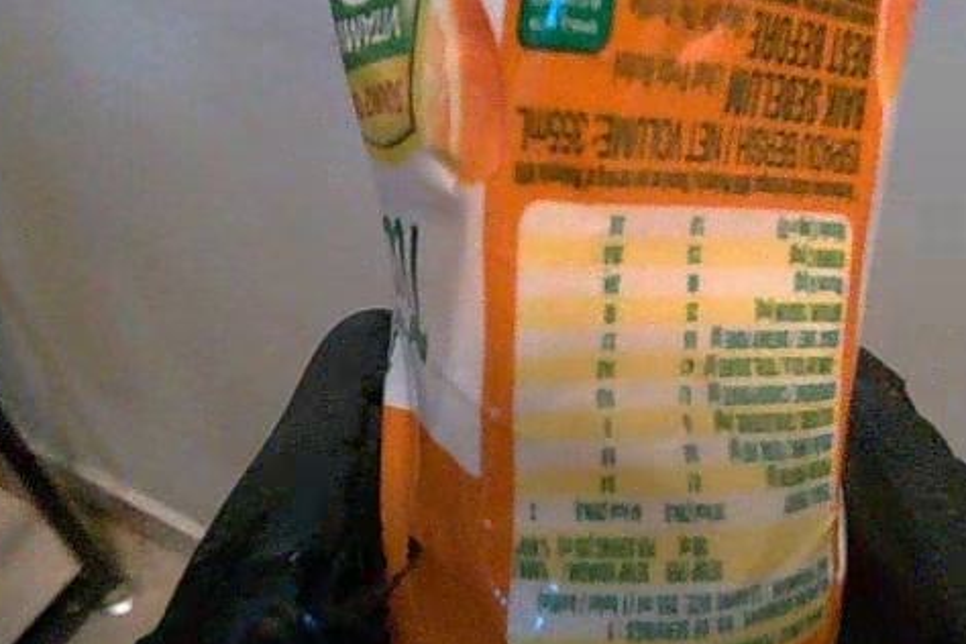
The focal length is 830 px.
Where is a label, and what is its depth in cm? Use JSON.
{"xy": [679, 341], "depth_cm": 5.8}
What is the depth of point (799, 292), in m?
0.06
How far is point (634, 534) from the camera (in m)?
0.06
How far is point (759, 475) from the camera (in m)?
0.06
